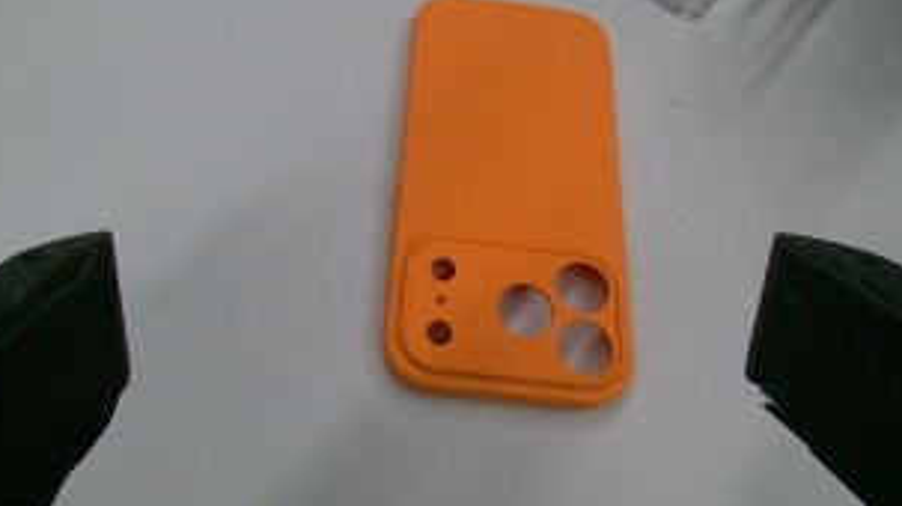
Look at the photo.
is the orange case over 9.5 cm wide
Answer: no
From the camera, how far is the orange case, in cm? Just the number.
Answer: 21.4
